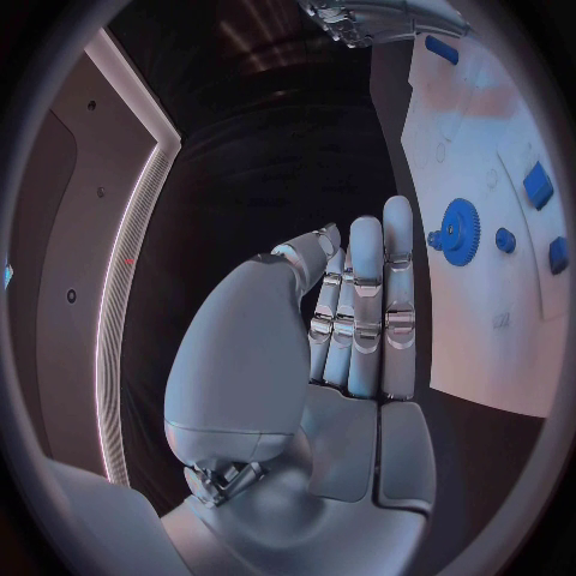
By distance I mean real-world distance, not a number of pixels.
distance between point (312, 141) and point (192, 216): 91 centimetres
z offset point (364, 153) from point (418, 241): 56 centimetres
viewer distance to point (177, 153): 131 centimetres
